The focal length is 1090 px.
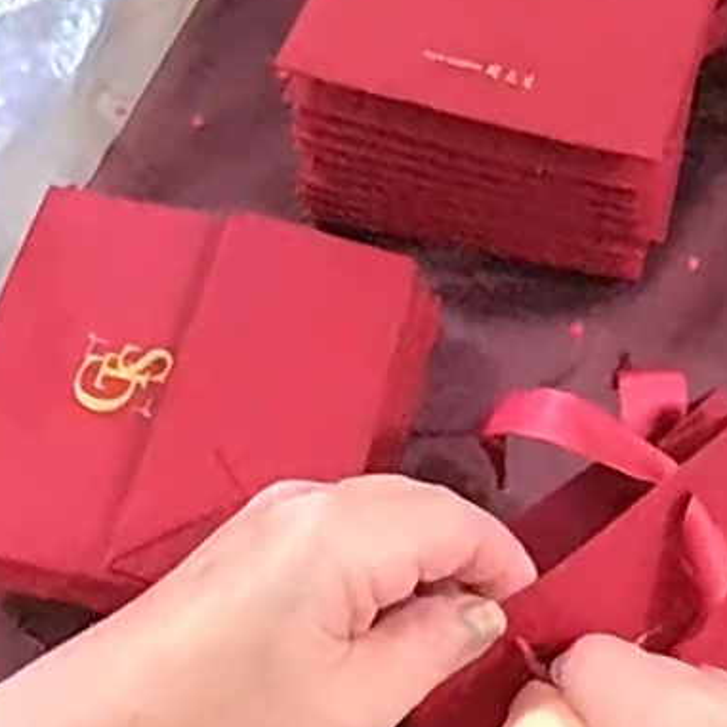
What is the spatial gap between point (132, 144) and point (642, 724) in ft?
1.108

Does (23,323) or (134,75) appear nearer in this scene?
(23,323)

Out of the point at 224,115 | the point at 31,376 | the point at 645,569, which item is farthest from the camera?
the point at 224,115

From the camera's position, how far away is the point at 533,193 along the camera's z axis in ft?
1.333

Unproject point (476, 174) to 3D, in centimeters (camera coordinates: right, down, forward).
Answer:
(4.2, -7.0, 40.8)

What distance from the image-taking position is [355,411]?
377mm

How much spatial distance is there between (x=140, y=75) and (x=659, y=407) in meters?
0.298

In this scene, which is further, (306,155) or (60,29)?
(60,29)

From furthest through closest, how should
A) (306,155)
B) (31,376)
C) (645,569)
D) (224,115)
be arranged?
(224,115), (306,155), (31,376), (645,569)

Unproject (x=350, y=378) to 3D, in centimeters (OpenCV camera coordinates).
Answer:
(-0.4, 0.6, 38.1)

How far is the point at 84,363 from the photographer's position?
383 mm

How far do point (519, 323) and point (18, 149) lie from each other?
0.225 meters

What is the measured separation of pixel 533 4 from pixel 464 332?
0.124 m

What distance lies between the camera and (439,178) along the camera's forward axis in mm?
414

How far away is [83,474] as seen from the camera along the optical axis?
36.7 cm

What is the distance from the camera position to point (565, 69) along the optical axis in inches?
15.49

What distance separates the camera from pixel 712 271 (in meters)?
0.438

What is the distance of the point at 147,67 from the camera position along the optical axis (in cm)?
50.9

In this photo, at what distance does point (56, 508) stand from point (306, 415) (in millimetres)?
87

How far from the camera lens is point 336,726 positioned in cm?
24.4

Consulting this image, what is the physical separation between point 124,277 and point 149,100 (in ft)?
0.426

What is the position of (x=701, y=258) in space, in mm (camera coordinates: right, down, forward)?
(138, -43, 440)

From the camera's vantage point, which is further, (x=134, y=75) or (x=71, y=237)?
(x=134, y=75)
